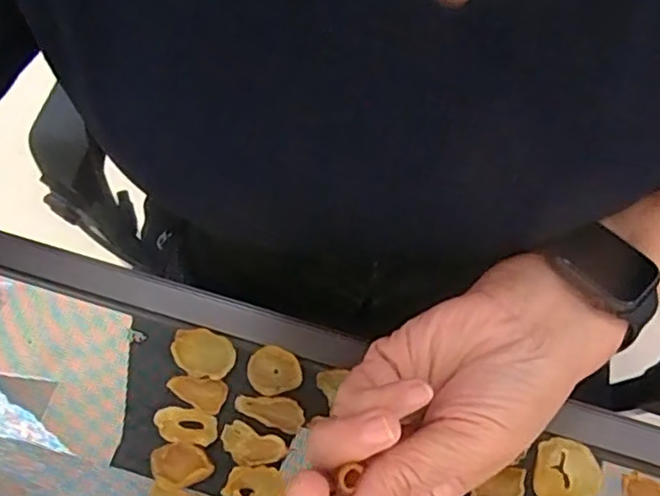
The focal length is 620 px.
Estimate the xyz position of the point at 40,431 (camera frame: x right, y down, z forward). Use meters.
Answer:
(-0.342, 0.216, 0.736)

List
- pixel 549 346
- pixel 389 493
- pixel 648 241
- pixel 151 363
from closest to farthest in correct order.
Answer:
pixel 389 493
pixel 549 346
pixel 648 241
pixel 151 363

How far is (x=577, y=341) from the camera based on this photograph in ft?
0.875

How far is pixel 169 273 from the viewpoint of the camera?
429mm

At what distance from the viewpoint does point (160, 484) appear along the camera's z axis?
30.2 centimetres

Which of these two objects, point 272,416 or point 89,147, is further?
point 89,147

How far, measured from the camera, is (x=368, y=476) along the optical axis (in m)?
0.230

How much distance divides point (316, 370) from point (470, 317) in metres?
0.093

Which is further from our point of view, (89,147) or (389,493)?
(89,147)

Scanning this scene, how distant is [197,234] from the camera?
425 mm

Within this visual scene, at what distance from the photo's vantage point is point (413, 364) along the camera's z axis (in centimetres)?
26.4

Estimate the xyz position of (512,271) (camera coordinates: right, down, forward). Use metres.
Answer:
(0.084, 0.011, 0.286)

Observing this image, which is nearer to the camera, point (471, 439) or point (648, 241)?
point (471, 439)

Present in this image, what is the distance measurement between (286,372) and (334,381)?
2.5cm

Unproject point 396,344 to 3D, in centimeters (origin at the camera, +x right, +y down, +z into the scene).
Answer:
(2.9, 4.2, 26.9)

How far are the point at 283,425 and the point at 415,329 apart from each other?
9.2 cm

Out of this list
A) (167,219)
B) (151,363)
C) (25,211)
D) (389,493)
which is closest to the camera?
(389,493)

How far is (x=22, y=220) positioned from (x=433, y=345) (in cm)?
55.0

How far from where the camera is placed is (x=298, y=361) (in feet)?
1.047

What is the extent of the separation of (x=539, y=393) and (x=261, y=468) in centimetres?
13.8

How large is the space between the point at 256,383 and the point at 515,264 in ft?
0.463

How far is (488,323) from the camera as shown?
0.260m

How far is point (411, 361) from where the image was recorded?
26.4cm
